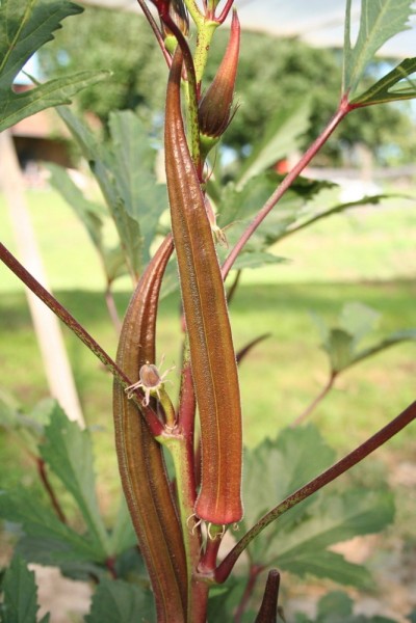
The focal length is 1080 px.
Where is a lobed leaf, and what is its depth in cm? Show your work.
Position in the image: (310, 514)
Edges: (262, 443), (362, 585)
Size in pixels = sqrt((362 - 262)^2 + (585 - 443)^2) = 174 px
Real size ≈ 9.4 cm
Depth = focal length * real size / size in pixels = 1080 * 9.4 / 174 = 58.3 cm
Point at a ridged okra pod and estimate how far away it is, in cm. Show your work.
Position in the image: (203, 324)
Edges: (178, 50), (232, 519)
Size in pixels = sqrt((232 - 178)^2 + (519 - 50)^2) = 472 px
Real size ≈ 16.5 cm
Depth = focal length * real size / size in pixels = 1080 * 16.5 / 472 = 37.8 cm
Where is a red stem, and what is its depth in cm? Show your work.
Position in the image: (287, 183)
Edges: (223, 276), (347, 102)
Size in pixels = sqrt((347 - 223)^2 + (276 - 102)^2) = 214 px
Real size ≈ 8.2 cm
Depth = focal length * real size / size in pixels = 1080 * 8.2 / 214 = 41.4 cm
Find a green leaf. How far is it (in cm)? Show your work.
Position in the image: (105, 185)
Edges: (66, 106), (138, 274)
Size in pixels = sqrt((138 - 66)^2 + (274 - 106)^2) = 183 px
Real size ≈ 7.9 cm
Depth = focal length * real size / size in pixels = 1080 * 7.9 / 183 = 46.6 cm
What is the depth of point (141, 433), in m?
0.40
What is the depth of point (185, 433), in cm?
40.0
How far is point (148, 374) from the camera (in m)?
0.39
